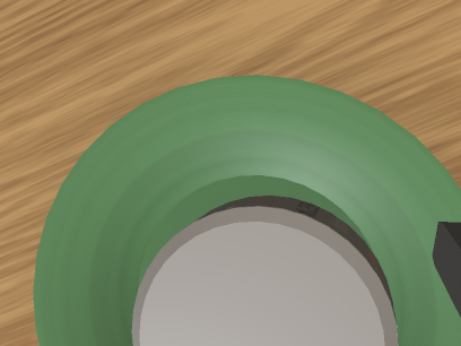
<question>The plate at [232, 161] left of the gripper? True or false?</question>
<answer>false</answer>
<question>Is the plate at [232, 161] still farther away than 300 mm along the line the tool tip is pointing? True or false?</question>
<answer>false</answer>
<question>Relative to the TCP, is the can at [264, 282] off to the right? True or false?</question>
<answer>true</answer>
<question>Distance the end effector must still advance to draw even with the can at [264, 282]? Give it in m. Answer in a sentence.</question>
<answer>The axial distance from the jaws to the can at [264, 282] is 0.066 m.</answer>
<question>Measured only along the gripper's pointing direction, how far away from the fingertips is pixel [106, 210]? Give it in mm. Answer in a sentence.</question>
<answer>The remaining forward travel before the fingers are even with pixel [106, 210] is 110 mm.</answer>
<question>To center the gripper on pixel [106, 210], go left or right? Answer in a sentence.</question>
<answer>To line up with pixel [106, 210], the gripper must shift left.</answer>
